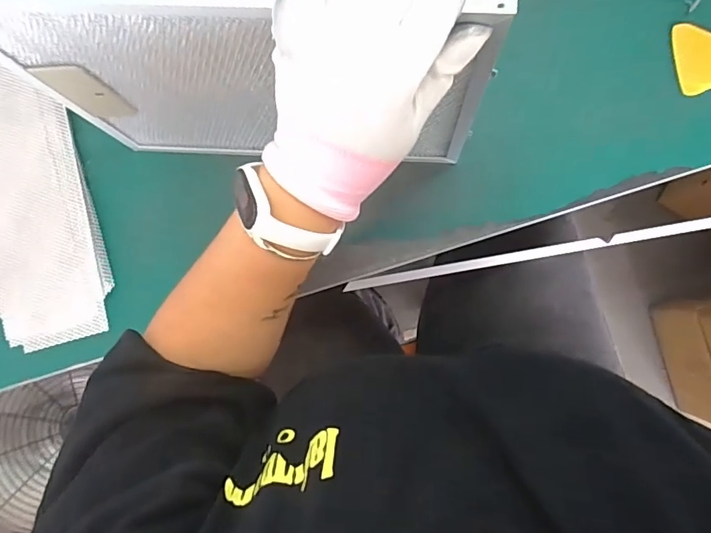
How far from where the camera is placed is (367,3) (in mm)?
228

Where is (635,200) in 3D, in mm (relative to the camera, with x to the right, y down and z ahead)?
(676, -161, 1194)

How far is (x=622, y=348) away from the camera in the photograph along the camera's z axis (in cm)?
124.6

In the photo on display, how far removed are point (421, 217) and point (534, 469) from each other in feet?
0.939

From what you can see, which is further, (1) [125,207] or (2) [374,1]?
(1) [125,207]

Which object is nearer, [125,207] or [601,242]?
[125,207]

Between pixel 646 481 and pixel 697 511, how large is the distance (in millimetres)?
21

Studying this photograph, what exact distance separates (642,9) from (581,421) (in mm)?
432

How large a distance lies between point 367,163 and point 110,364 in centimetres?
23.5

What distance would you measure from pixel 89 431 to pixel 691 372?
3.770ft

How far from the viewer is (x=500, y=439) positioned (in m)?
0.273

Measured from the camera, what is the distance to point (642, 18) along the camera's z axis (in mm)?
484

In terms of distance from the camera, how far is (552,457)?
0.258 metres

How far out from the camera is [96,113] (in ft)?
1.401

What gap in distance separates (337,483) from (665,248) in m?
1.150

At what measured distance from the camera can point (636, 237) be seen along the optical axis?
1.981 ft

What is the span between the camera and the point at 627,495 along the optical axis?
0.767ft

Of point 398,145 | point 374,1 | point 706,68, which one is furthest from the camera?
point 706,68

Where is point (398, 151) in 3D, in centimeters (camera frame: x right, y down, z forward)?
(2.4, -6.5, 27.4)

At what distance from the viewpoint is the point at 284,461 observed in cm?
28.0

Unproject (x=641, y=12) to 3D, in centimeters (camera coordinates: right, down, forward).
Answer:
(28.6, -25.4, 48.3)

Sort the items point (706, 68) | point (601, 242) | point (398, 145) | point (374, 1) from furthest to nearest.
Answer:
point (601, 242)
point (706, 68)
point (398, 145)
point (374, 1)

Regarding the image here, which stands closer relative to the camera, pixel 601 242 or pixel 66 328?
pixel 66 328
